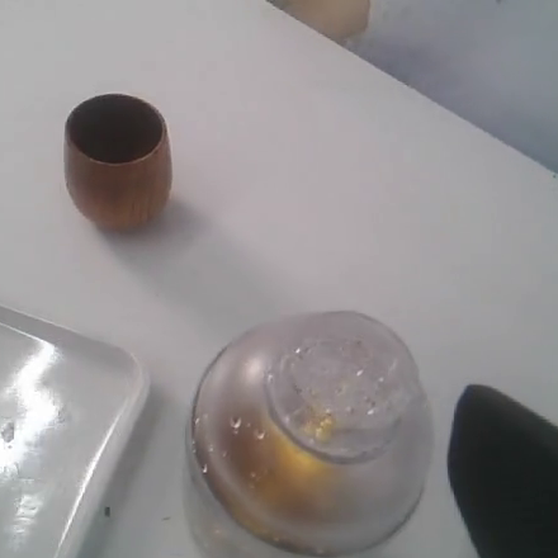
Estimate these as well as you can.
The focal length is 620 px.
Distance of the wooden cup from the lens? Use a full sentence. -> Along the camera's viewing axis, the wooden cup is 43.2cm out.
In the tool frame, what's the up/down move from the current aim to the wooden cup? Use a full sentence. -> To line the gripper up with the wooden cup in its own frame, it must move 1.6cm up.
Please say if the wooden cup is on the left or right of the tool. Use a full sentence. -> With respect to the fingers, the wooden cup is located on the left.
